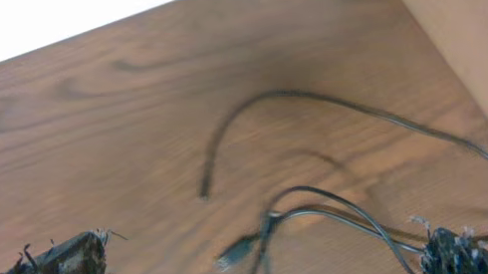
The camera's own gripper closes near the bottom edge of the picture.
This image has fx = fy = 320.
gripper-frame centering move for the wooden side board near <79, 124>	left 222 mm, down 68 mm
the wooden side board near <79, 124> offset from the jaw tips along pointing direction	300 mm
